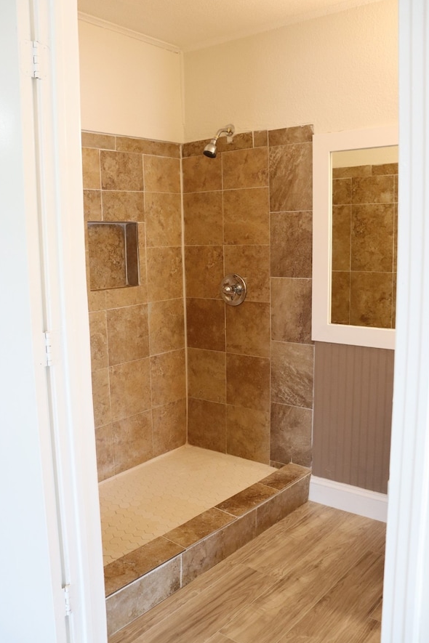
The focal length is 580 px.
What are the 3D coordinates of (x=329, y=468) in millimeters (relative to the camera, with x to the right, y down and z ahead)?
(659, 839, 3347)

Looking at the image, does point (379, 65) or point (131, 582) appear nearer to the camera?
point (131, 582)

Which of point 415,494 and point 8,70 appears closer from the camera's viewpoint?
point 415,494

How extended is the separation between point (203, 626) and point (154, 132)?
269 cm

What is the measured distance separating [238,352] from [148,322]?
1.95ft

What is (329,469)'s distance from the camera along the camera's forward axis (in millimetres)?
3349

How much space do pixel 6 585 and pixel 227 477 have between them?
1.66 m

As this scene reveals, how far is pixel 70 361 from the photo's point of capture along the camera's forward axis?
1.84 m

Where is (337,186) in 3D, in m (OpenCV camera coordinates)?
(0.66, -0.72, 3.11)

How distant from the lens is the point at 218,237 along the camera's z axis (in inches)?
144

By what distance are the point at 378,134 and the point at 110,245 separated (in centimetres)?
162

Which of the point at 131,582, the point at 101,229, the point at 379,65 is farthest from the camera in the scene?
the point at 101,229

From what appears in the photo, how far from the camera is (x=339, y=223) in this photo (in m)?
3.13

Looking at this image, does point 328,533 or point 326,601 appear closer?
point 326,601

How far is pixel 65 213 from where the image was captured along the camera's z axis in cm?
180

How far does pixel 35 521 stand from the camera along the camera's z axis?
6.15 feet

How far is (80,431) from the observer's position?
189 cm

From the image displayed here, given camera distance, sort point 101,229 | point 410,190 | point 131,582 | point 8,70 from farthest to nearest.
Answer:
point 101,229 > point 131,582 > point 8,70 > point 410,190

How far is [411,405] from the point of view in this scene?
43.4 inches

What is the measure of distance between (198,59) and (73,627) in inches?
124

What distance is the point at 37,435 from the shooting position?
181 cm

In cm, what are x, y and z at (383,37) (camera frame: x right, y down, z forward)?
(83, -139, 286)

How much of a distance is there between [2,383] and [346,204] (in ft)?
6.55
